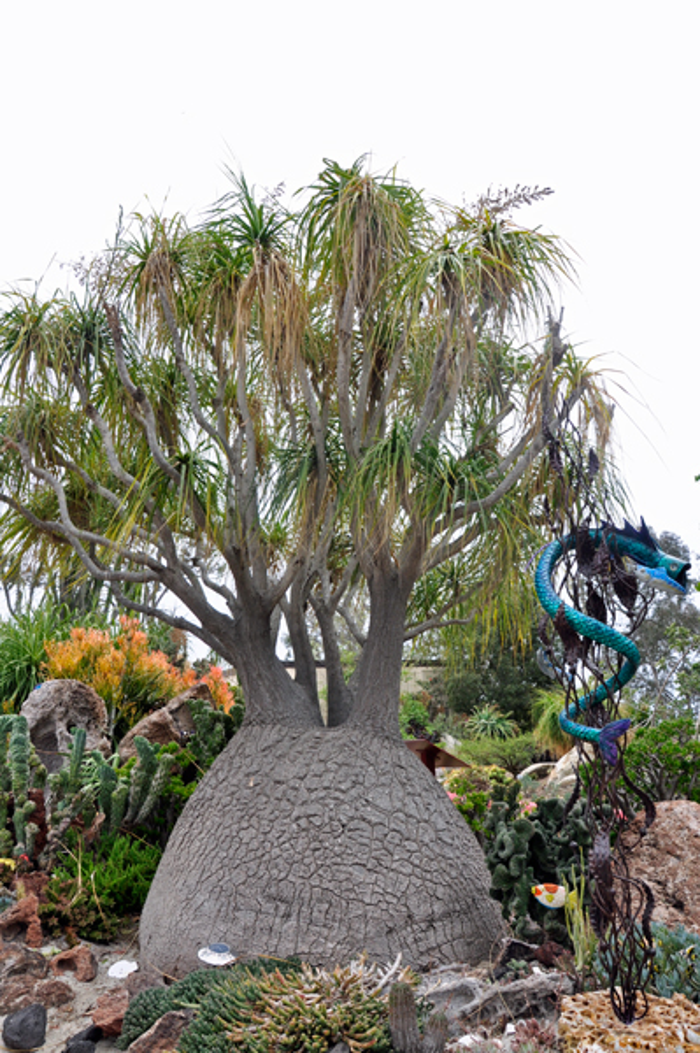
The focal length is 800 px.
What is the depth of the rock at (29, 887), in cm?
484.4
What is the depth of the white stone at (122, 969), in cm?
392.6
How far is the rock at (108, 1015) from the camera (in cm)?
350.5
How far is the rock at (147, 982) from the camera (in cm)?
372.7
